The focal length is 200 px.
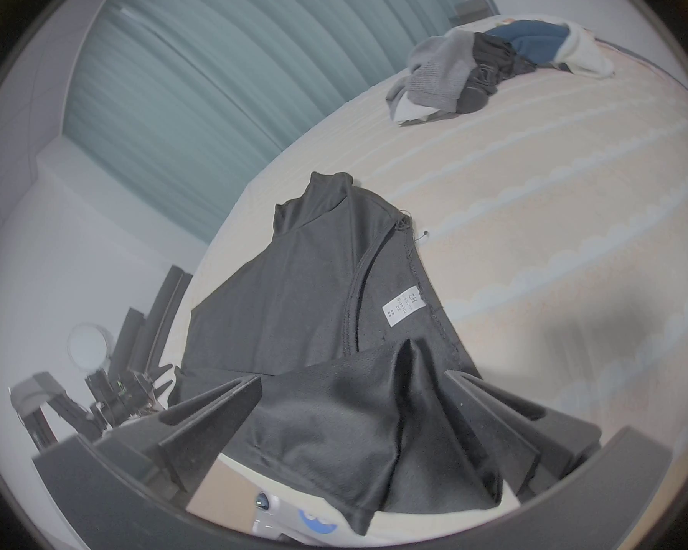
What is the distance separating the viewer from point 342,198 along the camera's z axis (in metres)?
0.274

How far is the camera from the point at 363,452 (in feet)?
0.302

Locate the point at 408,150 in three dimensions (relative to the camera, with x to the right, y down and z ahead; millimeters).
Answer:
(93, -182, 257)

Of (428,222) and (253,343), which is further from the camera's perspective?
(253,343)

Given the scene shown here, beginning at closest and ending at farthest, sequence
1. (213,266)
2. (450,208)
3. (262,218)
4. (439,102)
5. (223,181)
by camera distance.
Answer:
(450,208) < (439,102) < (262,218) < (213,266) < (223,181)

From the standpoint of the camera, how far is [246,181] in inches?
61.78

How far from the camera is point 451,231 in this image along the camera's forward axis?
15.5 centimetres

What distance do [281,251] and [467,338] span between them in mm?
282

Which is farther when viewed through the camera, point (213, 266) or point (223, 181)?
point (223, 181)

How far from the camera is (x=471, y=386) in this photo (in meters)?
0.067

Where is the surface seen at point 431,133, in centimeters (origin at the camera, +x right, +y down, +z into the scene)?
(12.9, -21.1, 24.6)

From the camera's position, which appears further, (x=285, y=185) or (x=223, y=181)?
(x=223, y=181)

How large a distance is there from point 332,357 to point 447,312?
9.6 cm

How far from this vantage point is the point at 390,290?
0.159 metres

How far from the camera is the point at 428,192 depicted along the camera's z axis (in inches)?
7.54

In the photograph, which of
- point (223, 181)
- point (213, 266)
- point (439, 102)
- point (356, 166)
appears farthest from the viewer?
point (223, 181)

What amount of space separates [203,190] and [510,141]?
2226 mm

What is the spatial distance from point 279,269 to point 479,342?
262 millimetres

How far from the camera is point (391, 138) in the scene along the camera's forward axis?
30.8 cm

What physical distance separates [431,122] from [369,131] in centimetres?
17.0

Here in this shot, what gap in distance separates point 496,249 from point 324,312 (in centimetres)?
15.7

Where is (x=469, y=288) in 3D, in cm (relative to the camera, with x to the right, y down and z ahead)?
(8.7, 0.9, 12.4)

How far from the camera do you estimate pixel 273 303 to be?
0.831 feet
